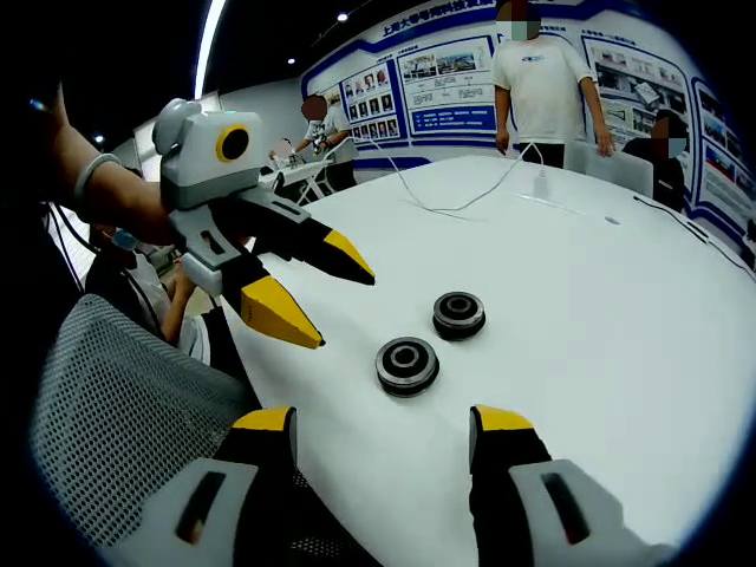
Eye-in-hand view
Depth of the small metal wheel at (408, 366) from the viewer, in centimetres? No need to be exact. -> 16 cm
need width of the small metal wheel at (408, 366)
Report lengths in centimetres. No need to be exact. -> 4 cm
